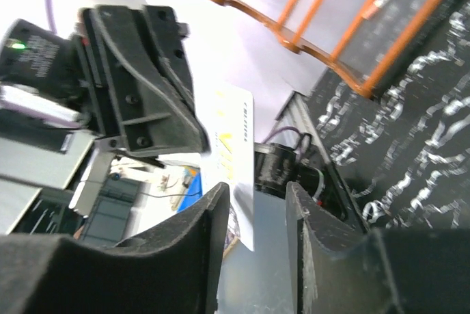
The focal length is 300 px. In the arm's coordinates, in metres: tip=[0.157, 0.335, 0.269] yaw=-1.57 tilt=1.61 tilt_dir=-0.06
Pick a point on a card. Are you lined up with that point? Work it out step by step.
Card: pixel (235, 143)
Going straight down, the gripper lands at: (256, 187)
Error right in the image: about 0.012 m (measured parallel to the ground, though from here the point appears left of the landing spot)
Error up in the image: about 0.011 m
Image right, in the arm's axes = (cos(yaw), sin(yaw)) = (cos(-1.57), sin(-1.57)) = (0.001, -1.000)
Image up, in the arm's axes = (-sin(yaw), cos(yaw)) = (1.000, 0.001)
Move = error right * image right + error up * image up = 0.012 * (0.001, -1.000) + 0.011 * (1.000, 0.001) = (0.011, -0.012) m
Goal = tip + move = (0.157, 0.335) + (0.011, -0.012) = (0.168, 0.323) m
Length of the move = sqrt(0.011^2 + (-0.012)^2) = 0.016 m
Lined up (within 0.02 m)? 0.016 < 0.02, so yes
